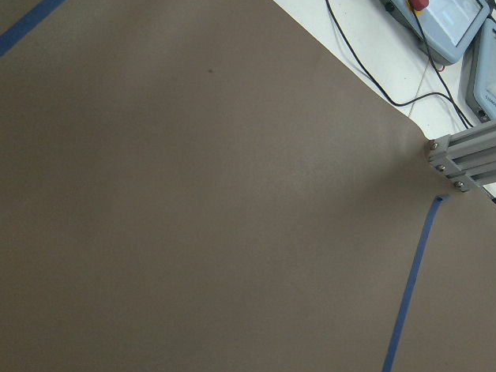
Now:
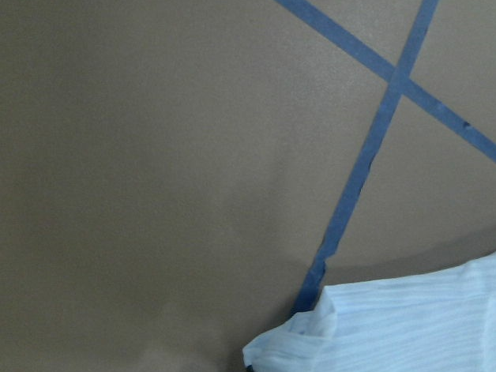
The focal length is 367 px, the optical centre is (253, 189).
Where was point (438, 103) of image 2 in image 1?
out of view
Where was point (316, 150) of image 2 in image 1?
out of view
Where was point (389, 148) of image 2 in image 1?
out of view
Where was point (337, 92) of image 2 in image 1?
out of view
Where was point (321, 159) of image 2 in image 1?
out of view
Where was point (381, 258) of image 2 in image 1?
out of view
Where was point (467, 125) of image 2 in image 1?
out of view
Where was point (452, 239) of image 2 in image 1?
out of view
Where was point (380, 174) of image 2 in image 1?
out of view
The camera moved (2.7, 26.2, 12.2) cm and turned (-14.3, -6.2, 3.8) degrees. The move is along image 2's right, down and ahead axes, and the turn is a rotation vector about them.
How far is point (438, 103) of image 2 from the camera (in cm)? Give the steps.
In image 1: out of view, so can't triangulate
Depth ≈ 20.3 cm
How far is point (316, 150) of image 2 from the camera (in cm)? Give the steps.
In image 1: out of view, so can't triangulate
Depth ≈ 17.7 cm
